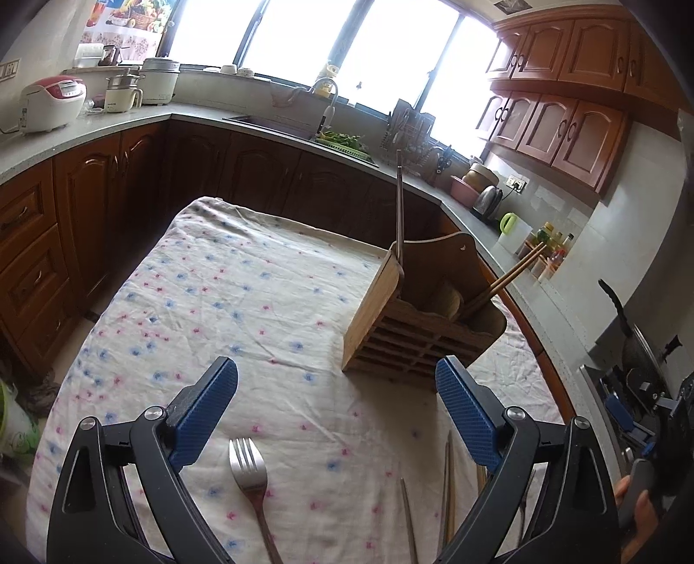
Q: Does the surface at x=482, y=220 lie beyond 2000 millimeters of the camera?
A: No.
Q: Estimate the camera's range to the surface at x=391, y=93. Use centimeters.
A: 148.6
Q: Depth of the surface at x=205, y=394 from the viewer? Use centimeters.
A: 8.1
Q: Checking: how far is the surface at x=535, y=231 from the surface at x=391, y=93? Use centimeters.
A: 130.4
